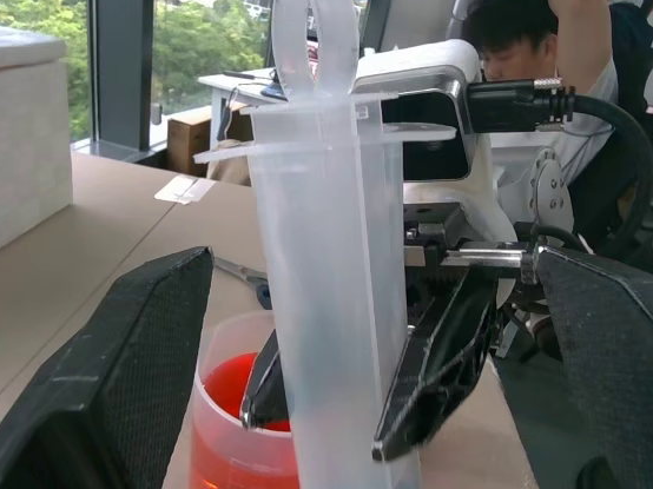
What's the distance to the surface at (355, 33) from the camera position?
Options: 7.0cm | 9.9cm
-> 9.9cm
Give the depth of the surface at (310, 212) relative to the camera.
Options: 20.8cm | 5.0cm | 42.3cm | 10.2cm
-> 10.2cm
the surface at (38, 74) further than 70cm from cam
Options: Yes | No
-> No
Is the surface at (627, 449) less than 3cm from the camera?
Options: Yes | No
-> No
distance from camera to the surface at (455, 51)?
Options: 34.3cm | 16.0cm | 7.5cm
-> 16.0cm
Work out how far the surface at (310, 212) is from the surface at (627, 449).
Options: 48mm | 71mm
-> 71mm
